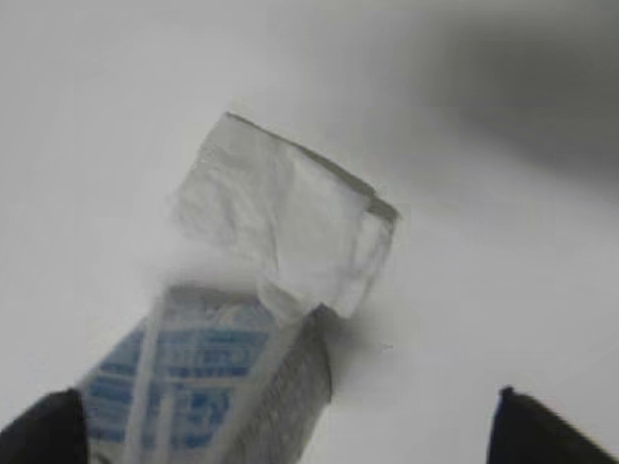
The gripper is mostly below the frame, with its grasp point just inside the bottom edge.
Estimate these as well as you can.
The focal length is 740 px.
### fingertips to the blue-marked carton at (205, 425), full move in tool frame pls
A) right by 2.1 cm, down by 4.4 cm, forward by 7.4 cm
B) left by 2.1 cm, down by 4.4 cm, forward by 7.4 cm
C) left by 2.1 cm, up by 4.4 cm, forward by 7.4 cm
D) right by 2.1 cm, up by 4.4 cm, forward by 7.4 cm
B

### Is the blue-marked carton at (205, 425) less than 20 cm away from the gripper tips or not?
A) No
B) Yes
B

